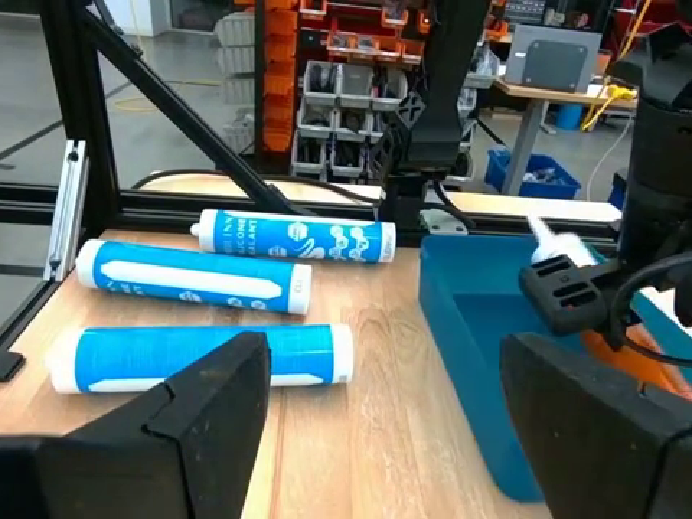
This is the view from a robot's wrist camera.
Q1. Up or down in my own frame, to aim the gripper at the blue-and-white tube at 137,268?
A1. Down

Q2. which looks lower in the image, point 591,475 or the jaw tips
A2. Point 591,475

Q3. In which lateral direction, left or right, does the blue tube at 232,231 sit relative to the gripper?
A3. Left

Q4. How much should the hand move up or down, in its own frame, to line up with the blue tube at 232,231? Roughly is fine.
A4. Down by 91 millimetres

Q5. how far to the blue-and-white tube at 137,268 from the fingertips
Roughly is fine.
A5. 367 millimetres

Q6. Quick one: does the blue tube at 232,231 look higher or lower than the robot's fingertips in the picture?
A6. Higher

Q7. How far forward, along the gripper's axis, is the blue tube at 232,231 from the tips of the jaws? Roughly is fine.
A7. 381 millimetres

